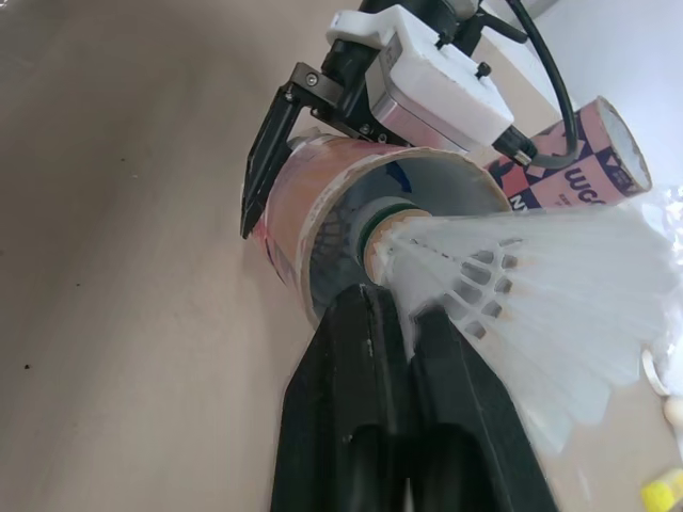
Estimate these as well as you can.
Q: Tell me the distance between the camera and the point at [258, 342]. Use cm. Leave out the unit.
A: 21.5
Q: The point at [377, 242] is how far from the point at [129, 347]? Use cm. Leave out the unit.
A: 12.4
Q: What depth would a depth sensor at the camera report for the point at [111, 324]? Use cm. Leave out the unit.
A: 17.3
Q: checking depth order, the point at [377, 242] or the point at [275, 123] nearer the camera?
A: point at [377, 242]
Q: Which of the point at [129, 347] and the point at [306, 306] is the camera farther from?
A: point at [129, 347]
Q: Measure the point at [275, 123] to the point at [111, 324], straight line. Use cm. Leave out the unit.
A: 10.9
Q: What's the z-distance of the point at [47, 486] from the camera? Use cm. Leave out the unit.
A: 14.3
